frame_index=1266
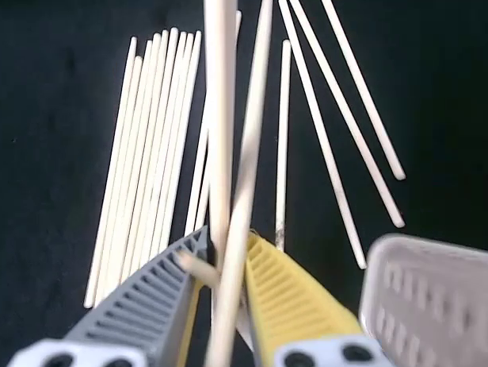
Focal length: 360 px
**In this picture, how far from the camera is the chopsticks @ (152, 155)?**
~24.9 cm.

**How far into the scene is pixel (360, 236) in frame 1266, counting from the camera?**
~24.1 cm.

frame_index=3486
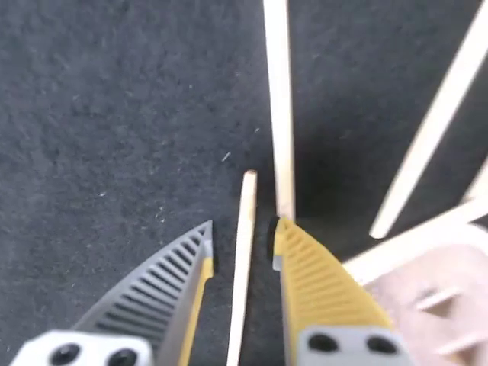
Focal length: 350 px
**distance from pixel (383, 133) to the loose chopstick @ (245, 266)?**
~7.7 cm.

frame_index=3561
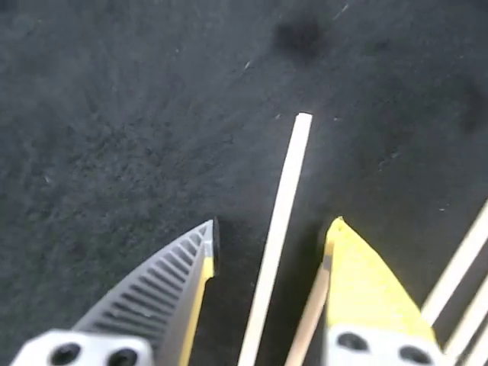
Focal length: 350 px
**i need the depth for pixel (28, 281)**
~11.5 cm.

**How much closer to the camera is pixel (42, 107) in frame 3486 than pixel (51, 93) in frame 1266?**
14.4 cm.

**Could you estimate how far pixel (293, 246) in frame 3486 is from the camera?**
~11.1 cm.

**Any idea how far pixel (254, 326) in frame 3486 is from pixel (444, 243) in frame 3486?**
~9.7 cm.

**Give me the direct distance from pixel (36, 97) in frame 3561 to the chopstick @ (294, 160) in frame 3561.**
~8.2 cm.

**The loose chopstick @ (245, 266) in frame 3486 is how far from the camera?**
~15.0 cm.

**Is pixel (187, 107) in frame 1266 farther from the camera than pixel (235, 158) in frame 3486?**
Yes.

